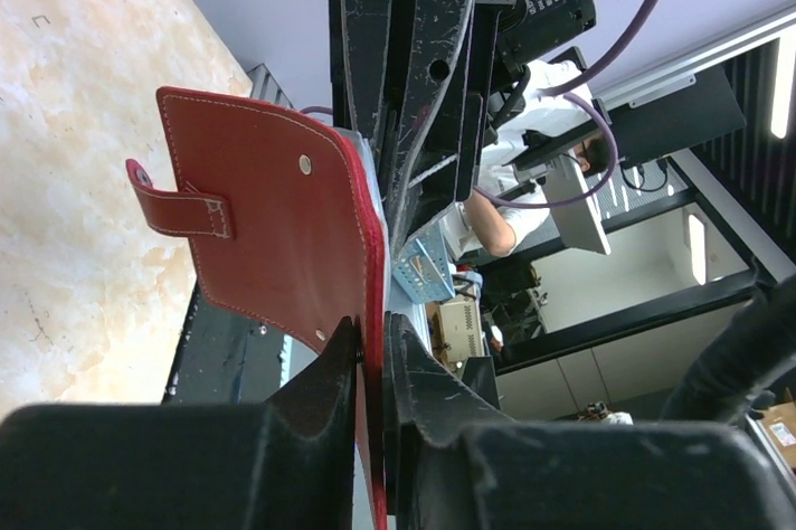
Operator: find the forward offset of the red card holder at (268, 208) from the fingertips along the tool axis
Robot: 1.6 inches.
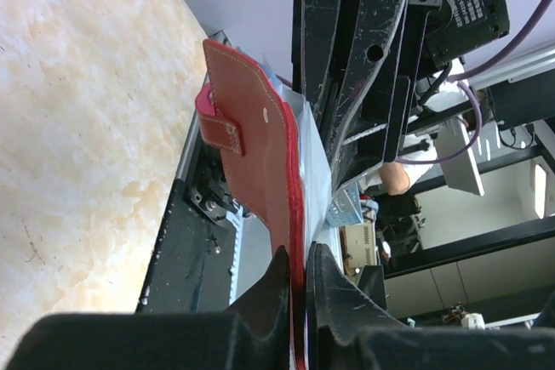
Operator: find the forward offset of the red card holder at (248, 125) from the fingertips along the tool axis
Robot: 1.2 inches.
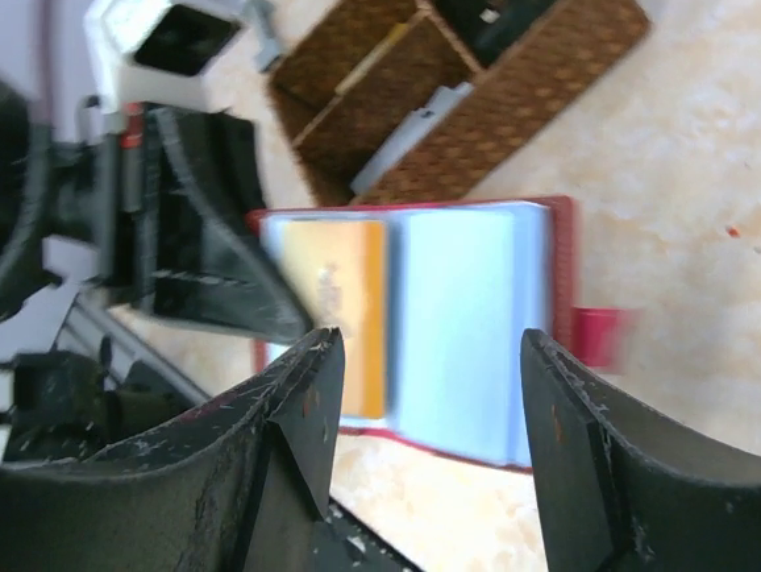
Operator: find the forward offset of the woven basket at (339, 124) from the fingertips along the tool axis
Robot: 11.7 inches.
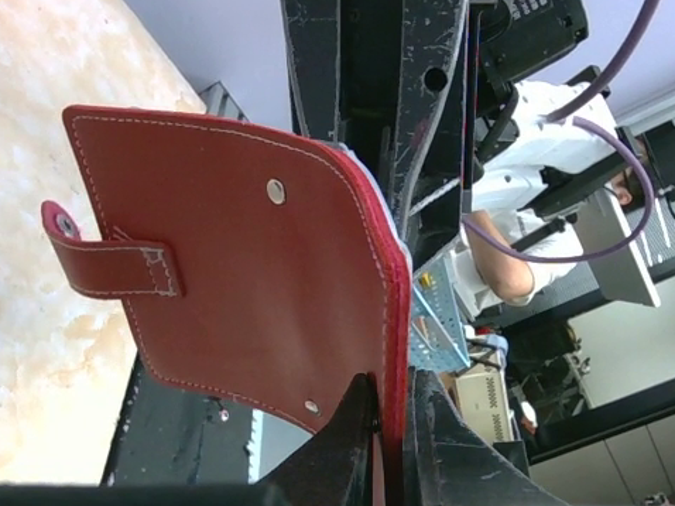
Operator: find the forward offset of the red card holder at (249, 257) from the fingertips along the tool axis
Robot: 1.4 inches.
